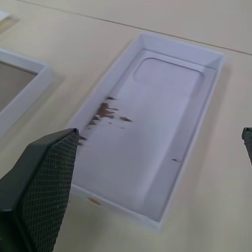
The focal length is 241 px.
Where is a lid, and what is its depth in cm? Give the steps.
Location: (149, 126)
Endpoints: (87, 99), (193, 142)
Apparent size = √((193 − 87)² + (142 − 99)²) = 114 px
Physical size ≈ 10.4 cm
Distance from the camera = focal length × physical size / apparent size = 241 × 10.4 / 114 = 22.0 cm
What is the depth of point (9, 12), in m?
0.338
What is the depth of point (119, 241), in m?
0.161
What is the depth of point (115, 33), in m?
0.302
